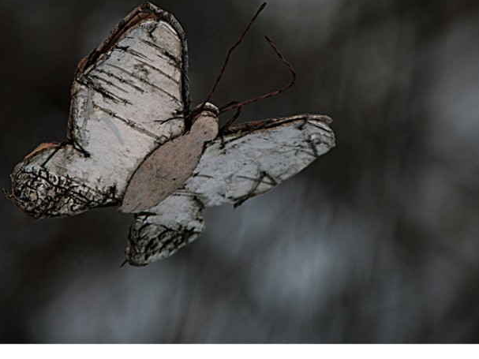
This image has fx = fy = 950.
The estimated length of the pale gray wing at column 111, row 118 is 80 millimeters.
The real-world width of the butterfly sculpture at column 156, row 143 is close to 110 millimeters.
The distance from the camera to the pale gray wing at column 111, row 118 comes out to 321 millimeters.
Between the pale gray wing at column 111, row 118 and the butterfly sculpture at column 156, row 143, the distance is 18 millimeters.
